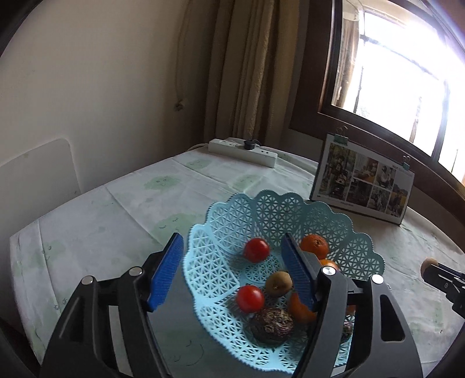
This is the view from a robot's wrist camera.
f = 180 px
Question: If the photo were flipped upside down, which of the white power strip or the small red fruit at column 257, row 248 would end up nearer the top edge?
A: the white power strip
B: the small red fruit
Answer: B

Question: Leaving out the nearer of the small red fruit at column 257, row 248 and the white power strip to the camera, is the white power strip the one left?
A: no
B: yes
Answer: B

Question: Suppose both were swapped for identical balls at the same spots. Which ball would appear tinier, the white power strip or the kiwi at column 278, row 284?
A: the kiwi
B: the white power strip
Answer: B

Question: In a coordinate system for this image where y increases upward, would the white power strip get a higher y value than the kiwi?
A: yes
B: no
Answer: A

